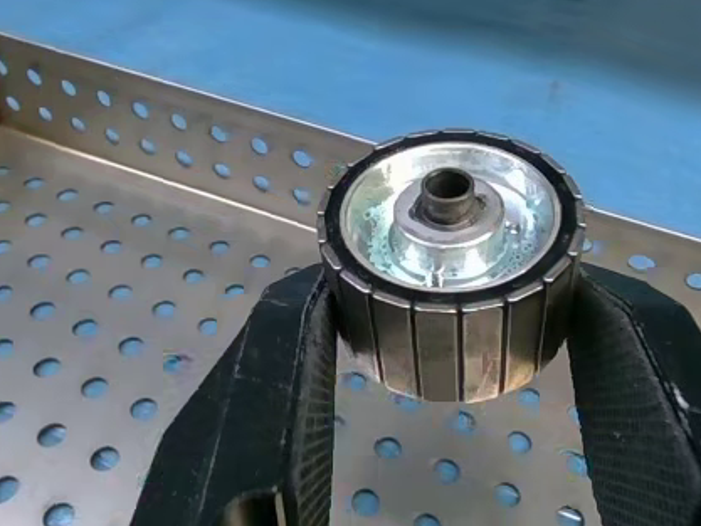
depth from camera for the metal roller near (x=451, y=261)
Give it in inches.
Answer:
~3.4 in
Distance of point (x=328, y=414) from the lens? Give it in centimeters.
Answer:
~8.6 cm
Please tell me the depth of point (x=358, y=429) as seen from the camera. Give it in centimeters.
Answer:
~16.4 cm
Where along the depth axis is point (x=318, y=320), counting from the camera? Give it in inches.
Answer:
~3.4 in
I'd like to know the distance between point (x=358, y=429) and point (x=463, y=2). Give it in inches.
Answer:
~10.6 in
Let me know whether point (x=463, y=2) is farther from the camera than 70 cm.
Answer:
no
